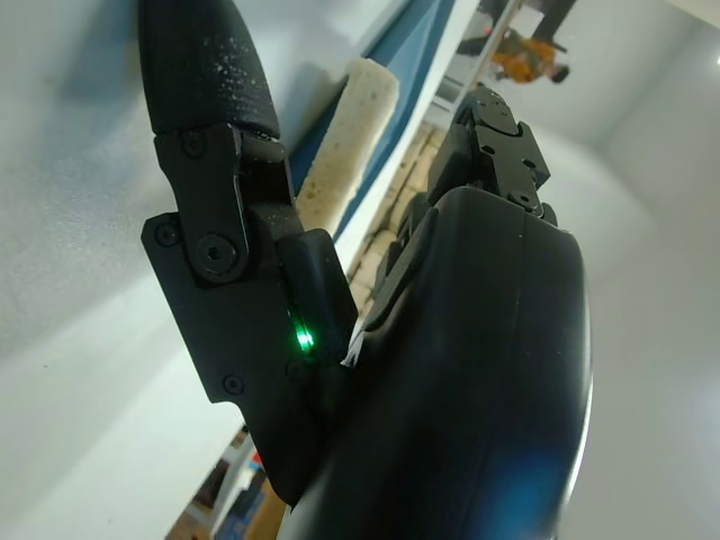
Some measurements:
please estimate depth for point (446, 375)
No need to be exact.
About 60 millimeters
Checking: how far is point (446, 375) from point (251, 363)? No need to be exact.
About 42 millimeters
Range to point (258, 392)? No need to be exact.
About 76 millimeters
Estimate how far from the lens point (251, 363) is. No need to be exact.
About 75 millimeters
